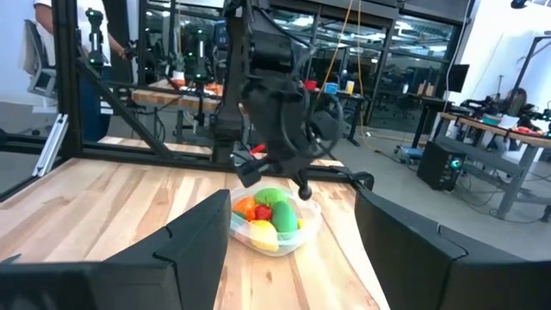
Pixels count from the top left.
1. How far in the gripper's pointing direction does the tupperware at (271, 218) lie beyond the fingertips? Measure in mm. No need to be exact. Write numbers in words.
three hundred seventeen millimetres
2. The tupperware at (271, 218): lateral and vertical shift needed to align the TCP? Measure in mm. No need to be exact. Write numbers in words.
left seventeen millimetres, then down two hundred seventeen millimetres
